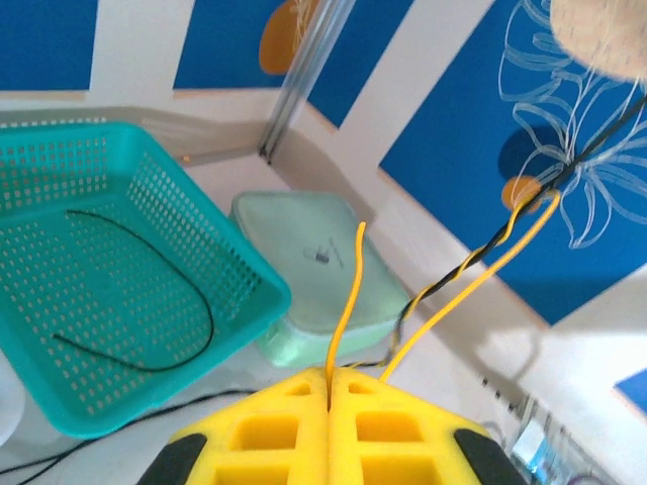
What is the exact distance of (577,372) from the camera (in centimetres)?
66.2

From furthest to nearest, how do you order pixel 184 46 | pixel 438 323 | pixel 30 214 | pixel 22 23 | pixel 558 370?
1. pixel 438 323
2. pixel 558 370
3. pixel 184 46
4. pixel 30 214
5. pixel 22 23

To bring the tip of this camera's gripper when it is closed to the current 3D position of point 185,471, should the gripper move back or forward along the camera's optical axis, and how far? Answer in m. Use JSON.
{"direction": "back", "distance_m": 0.038}

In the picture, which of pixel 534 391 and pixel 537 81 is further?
pixel 534 391

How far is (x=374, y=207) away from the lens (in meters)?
0.799

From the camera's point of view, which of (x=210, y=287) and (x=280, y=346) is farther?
(x=210, y=287)

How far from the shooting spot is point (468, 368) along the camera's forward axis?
69.5cm

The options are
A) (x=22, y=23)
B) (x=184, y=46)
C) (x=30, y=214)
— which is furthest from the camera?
(x=184, y=46)

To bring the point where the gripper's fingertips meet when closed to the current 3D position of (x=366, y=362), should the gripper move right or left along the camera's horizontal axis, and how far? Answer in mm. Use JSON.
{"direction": "right", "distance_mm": 61}

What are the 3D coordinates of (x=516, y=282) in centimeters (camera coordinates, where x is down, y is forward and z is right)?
(6.9, 67.9, 32.9)

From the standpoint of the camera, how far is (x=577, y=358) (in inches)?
25.82

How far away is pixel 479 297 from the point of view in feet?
2.380

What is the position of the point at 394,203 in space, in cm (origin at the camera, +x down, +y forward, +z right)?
(-7.4, 77.1, 13.7)

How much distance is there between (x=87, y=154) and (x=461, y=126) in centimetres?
56.1

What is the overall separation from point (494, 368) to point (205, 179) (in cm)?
64.2

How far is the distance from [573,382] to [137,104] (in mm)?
835

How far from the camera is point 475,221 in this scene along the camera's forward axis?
690mm

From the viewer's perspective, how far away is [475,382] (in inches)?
26.66

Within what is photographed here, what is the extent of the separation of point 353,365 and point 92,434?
358 millimetres

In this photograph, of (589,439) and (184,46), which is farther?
(589,439)

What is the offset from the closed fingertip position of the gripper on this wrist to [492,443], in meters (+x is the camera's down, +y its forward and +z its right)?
(-0.004, -0.032, 0.025)

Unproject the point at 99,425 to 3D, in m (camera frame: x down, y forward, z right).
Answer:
(0.138, 0.295, -0.168)

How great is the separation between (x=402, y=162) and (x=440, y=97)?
129 millimetres

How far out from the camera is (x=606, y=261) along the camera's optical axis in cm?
59.2

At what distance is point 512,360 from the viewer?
0.724m

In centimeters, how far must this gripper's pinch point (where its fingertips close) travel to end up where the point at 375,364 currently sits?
53.0

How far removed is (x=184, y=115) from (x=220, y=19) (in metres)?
0.167
